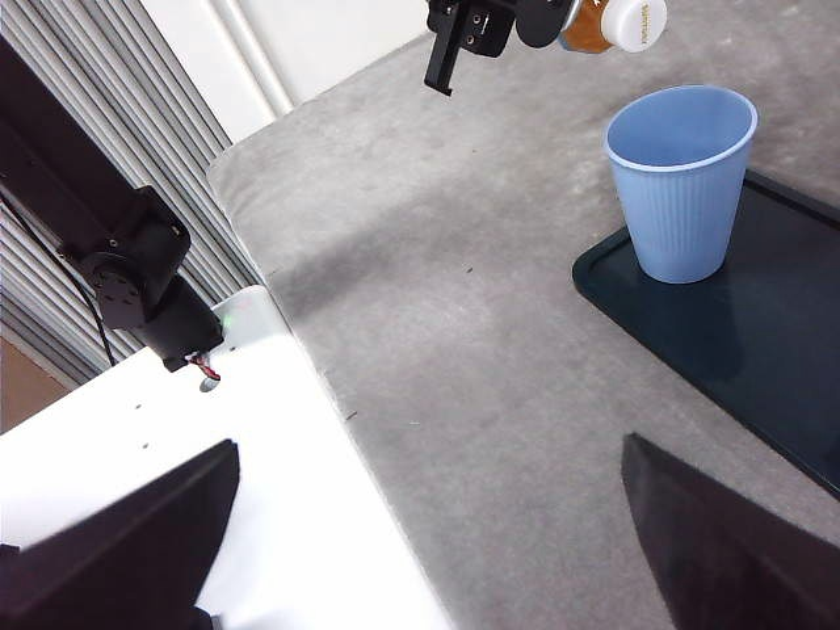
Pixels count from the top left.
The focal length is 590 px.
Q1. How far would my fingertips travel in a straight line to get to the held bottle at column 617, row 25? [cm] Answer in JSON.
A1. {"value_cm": 33.5}

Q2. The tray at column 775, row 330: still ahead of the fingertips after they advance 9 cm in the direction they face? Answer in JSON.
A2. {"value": true}

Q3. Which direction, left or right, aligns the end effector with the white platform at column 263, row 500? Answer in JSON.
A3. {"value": "left"}

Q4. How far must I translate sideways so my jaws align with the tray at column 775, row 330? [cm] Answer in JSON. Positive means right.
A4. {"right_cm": 20.9}

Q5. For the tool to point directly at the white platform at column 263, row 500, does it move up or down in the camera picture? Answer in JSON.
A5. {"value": "down"}

